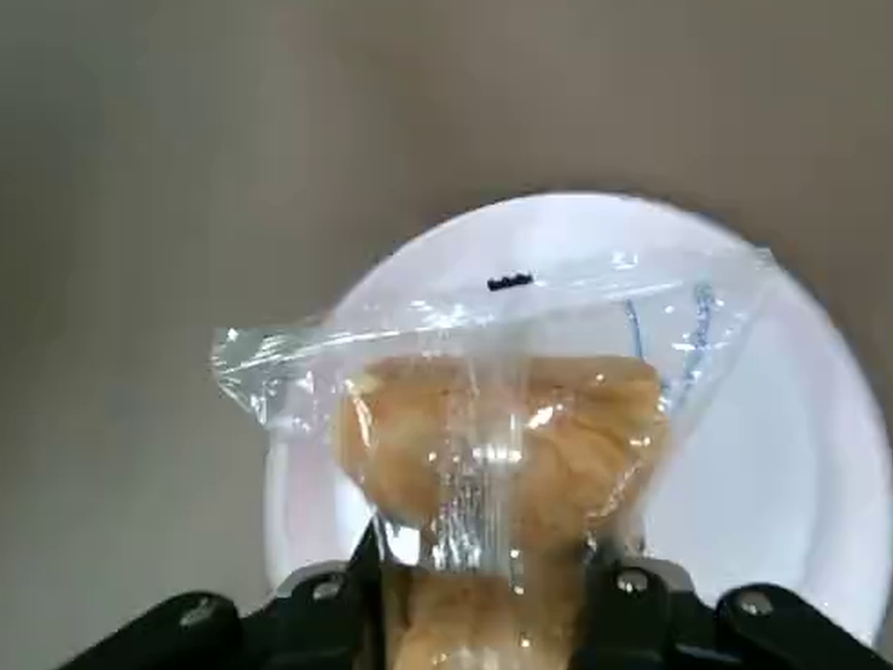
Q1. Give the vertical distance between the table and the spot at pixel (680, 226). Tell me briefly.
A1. It's 18mm up.

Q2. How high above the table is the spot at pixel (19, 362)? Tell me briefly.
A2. It's 0mm up.

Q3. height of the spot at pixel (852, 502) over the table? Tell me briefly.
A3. It's 15mm up.

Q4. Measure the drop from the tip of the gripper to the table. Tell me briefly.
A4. The drop is 74mm.

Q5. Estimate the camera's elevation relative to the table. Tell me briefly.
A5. The camera is at 234mm.

